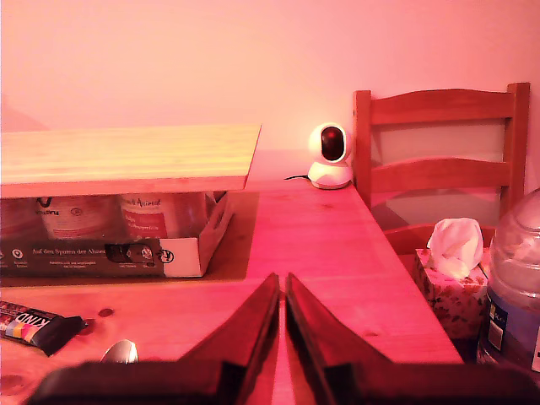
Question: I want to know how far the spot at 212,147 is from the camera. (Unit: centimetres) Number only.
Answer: 52.7

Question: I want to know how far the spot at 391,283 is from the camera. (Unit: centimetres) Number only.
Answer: 45.4

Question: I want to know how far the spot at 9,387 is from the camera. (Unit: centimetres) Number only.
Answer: 33.1

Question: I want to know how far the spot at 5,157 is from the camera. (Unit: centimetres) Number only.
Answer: 51.4

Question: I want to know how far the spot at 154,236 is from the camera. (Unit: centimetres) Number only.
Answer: 46.8

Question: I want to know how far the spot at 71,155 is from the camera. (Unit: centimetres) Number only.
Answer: 50.6

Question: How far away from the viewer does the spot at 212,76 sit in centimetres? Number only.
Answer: 76.1

